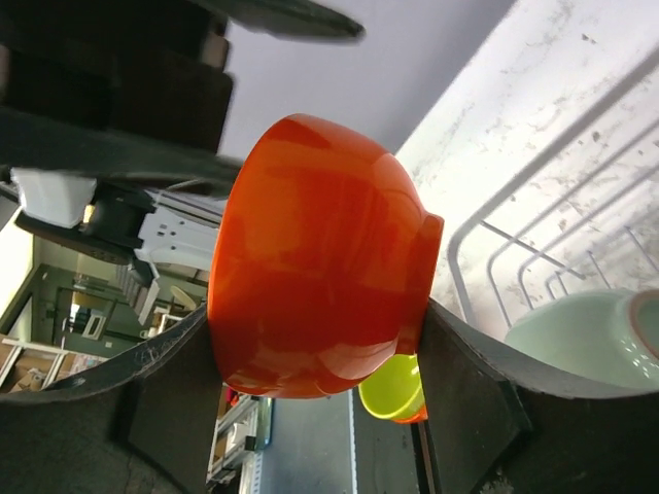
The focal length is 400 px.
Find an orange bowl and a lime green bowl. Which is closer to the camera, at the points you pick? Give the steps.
Orange bowl: pixel (327, 246), depth ≈ 11.0 cm
Lime green bowl: pixel (392, 391), depth ≈ 41.9 cm
Depths: 11.0 < 41.9
Closer: orange bowl
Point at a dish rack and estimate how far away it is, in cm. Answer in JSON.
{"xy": [591, 239], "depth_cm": 33.5}
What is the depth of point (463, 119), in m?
0.559
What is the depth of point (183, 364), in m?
0.095
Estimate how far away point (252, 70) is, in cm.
66.9
